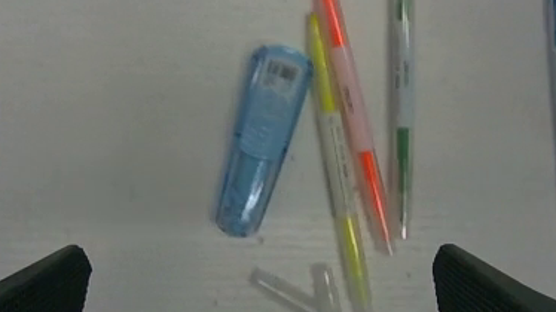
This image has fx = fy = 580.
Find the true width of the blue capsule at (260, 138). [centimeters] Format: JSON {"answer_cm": 2.5}
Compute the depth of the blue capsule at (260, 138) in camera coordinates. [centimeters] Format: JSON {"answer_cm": 24.9}
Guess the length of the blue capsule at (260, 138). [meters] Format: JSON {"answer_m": 0.085}
